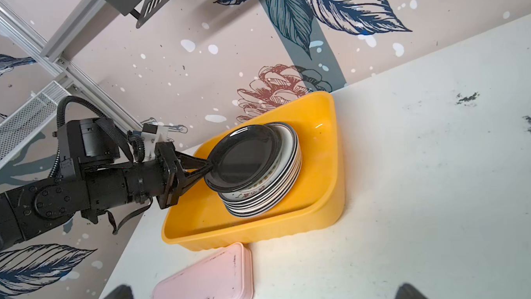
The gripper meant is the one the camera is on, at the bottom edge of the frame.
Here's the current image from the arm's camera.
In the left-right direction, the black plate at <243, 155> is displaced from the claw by 35 millimetres to the left.
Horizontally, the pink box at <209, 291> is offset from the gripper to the left.
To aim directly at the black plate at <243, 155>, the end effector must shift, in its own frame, down.
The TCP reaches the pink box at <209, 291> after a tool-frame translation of 79 millimetres to the left, 270 millimetres down and 199 millimetres forward.
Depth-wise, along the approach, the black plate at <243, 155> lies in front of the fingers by 382 millimetres.
